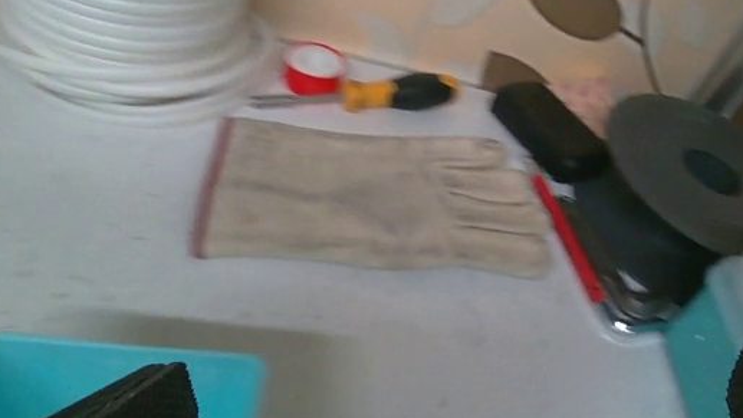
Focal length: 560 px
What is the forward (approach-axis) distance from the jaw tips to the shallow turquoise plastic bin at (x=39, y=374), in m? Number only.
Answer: 0.093
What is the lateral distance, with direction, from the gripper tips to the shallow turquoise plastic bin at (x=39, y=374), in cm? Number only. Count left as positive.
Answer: 16.8
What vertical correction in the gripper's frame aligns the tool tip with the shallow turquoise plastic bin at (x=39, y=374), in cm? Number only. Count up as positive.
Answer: -9.5
